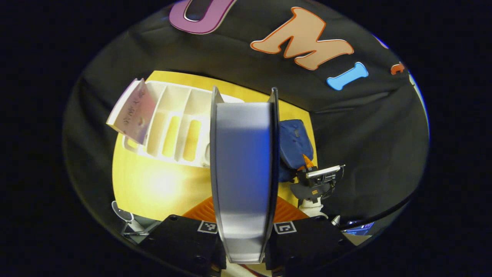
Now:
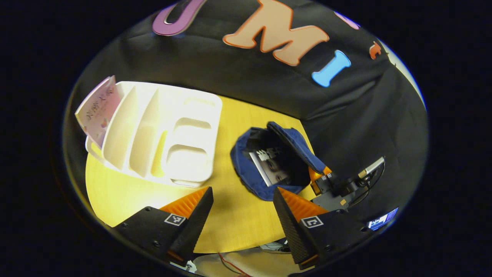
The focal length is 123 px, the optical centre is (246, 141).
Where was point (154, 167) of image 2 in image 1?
[185, 153]
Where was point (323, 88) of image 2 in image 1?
[335, 91]
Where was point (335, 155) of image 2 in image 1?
[333, 149]
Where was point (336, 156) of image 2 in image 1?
[334, 151]
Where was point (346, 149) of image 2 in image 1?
[344, 146]
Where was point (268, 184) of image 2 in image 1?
hidden
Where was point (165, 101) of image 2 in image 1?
[197, 100]
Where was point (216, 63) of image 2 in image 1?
[241, 61]
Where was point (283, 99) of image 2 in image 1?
[296, 94]
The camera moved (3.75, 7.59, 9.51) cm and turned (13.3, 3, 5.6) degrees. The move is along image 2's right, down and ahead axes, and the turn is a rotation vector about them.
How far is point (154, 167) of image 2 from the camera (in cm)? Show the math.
Match in image 1: (185, 153)
Lens distortion: too large to triangulate
Estimated depth ≈ 28.8 cm
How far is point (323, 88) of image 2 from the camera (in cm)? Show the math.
Match in image 1: (335, 91)
Lens distortion: too large to triangulate
Estimated depth ≈ 51.2 cm
